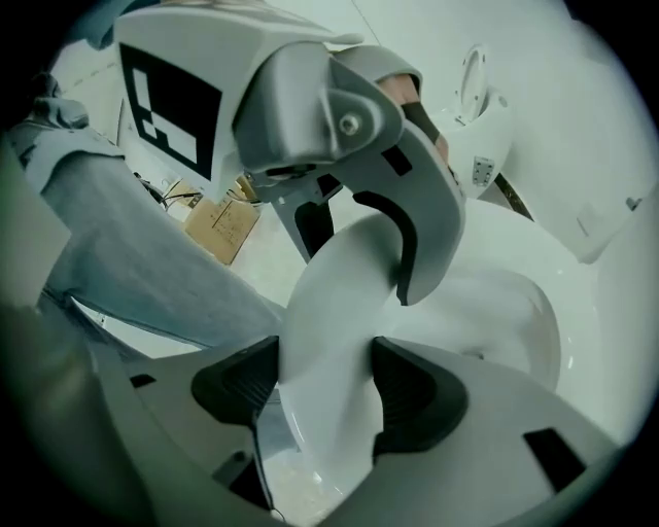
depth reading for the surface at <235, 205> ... 106.9 centimeters
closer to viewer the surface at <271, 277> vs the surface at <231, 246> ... The surface at <271, 277>
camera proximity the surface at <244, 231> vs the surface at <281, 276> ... The surface at <281, 276>
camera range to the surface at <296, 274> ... 83.8 centimeters
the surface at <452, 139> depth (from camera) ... 48.3 centimeters
